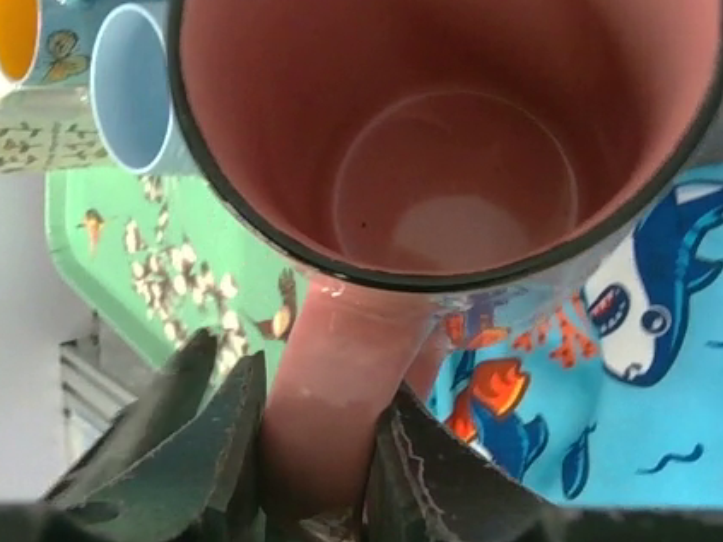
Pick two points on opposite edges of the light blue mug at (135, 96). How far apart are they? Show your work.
Real size ≈ 9.0 cm
Opposite edges: (119, 5), (150, 173)
Apparent size = √((150 - 119)² + (173 - 5)²) = 171 px
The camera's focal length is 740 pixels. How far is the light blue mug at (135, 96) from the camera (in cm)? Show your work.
Depth = focal length × real size / apparent size = 740 × 9.0 / 171 = 38.9 cm
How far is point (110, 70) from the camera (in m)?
0.43
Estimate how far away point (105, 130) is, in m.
0.43
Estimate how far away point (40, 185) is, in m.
0.70
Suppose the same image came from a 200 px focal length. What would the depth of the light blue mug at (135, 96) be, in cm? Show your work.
Depth = focal length × real size / apparent size = 200 × 9.0 / 171 = 10.5 cm
